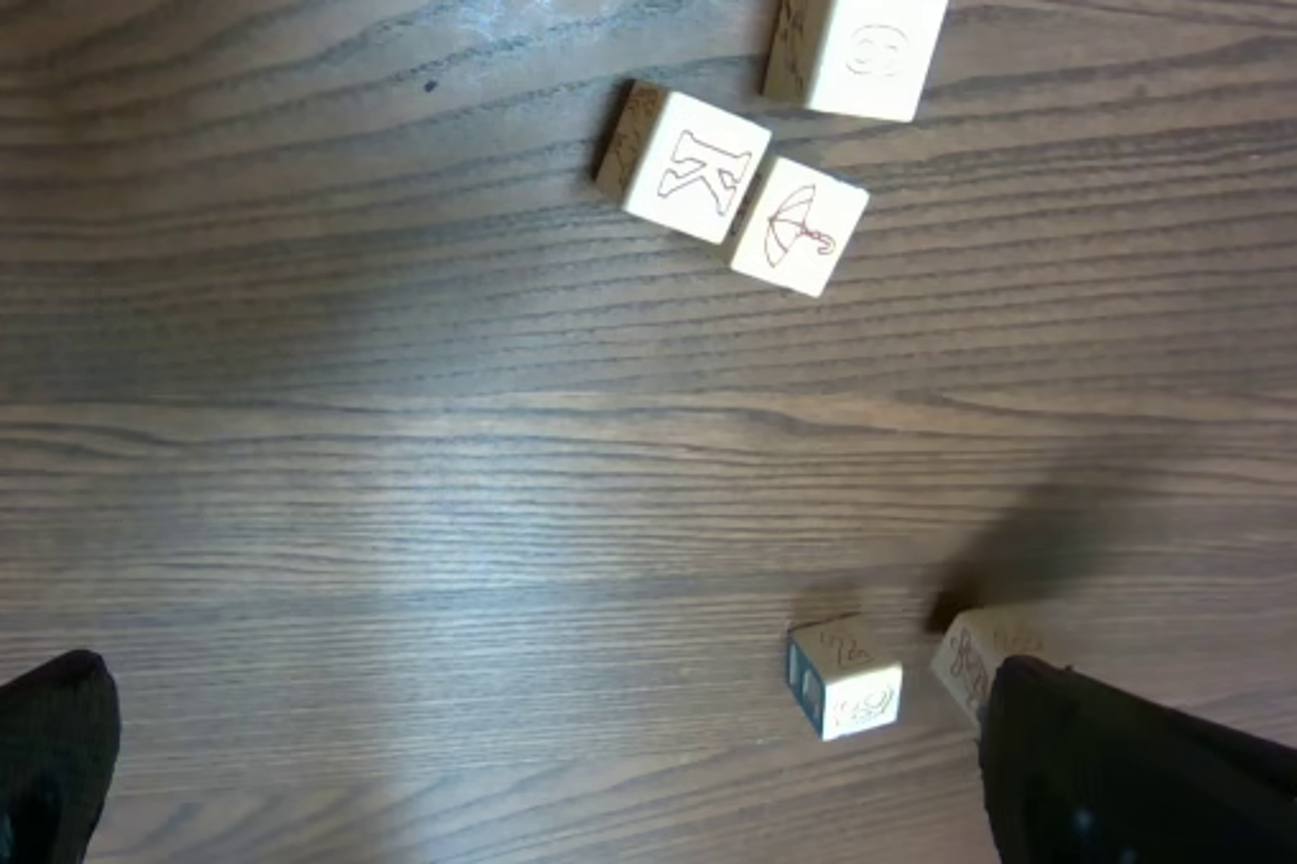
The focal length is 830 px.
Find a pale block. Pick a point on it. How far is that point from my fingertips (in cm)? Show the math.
Where the fingertips would meet: at (531, 700), depth ~ 9.5 cm
Pale block: at (859, 24), depth ~ 19.4 cm
Forward = object depth - fingertip depth = 19.4 - 9.5 = 9.9 cm
Right of the fingertips ~ 7.6 cm
Down from the fingertips ~ -12.4 cm
Total distance = sqrt(forward**2 + right**2 + down**2) = sqrt(9.9**2 + 7.6**2 + (-12.4)**2) = 17.6 cm
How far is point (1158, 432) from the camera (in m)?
0.313
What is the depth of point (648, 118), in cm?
20.0
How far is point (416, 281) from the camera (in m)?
0.231
